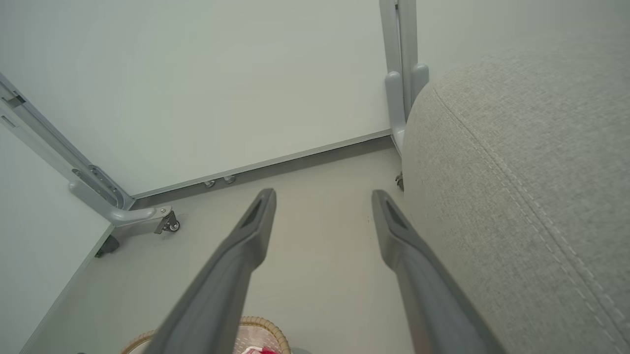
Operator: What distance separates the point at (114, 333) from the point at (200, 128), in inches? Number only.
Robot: 21.8
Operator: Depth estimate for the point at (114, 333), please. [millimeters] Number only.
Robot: 553
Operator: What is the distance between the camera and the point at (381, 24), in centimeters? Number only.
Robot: 52.0
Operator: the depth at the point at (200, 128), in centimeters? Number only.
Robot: 67.9
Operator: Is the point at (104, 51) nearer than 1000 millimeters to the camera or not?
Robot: Yep
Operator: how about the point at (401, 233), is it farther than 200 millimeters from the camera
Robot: Nope
